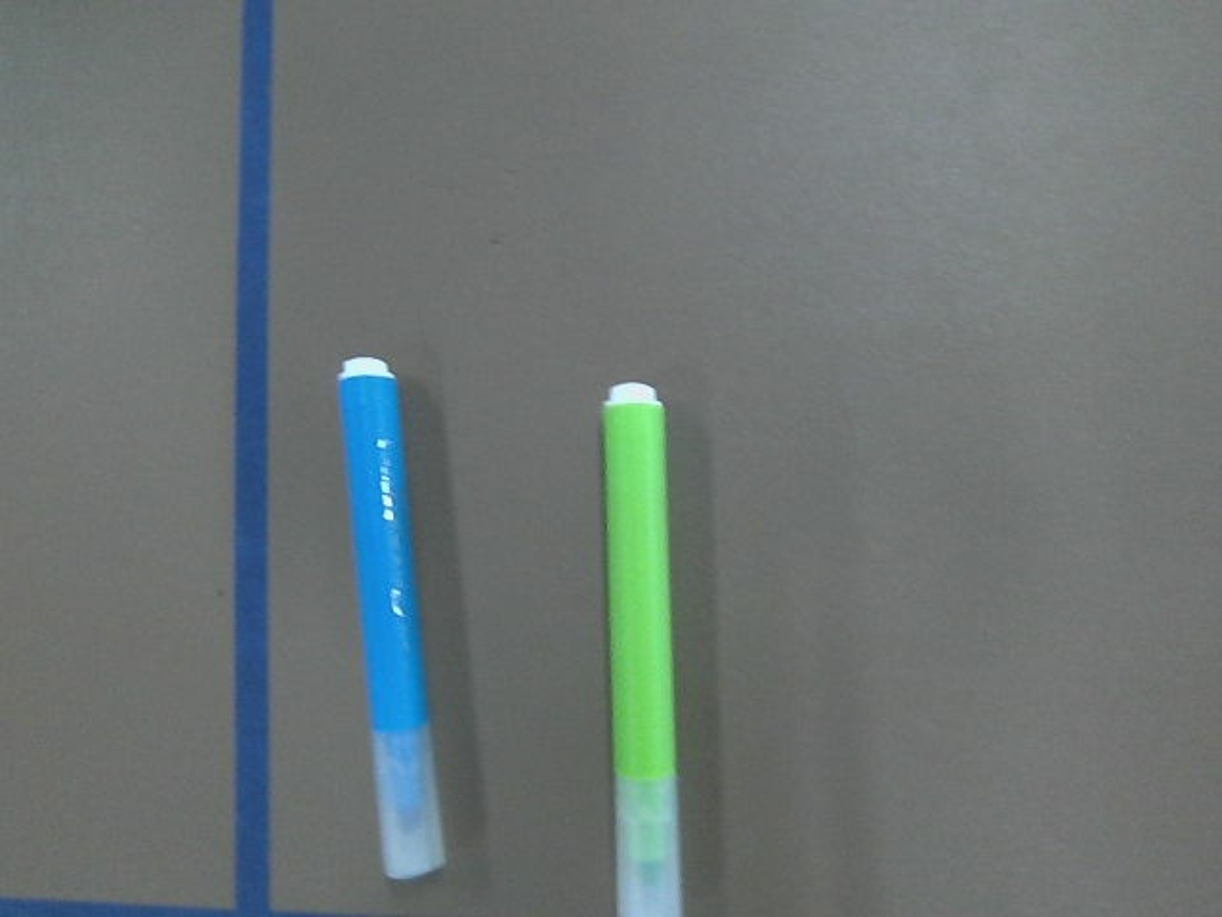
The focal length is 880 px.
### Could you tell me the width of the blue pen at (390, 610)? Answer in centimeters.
1.4 centimeters

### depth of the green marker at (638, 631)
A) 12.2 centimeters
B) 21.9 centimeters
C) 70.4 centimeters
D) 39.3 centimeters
B

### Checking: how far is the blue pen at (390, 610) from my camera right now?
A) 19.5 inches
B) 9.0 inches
B

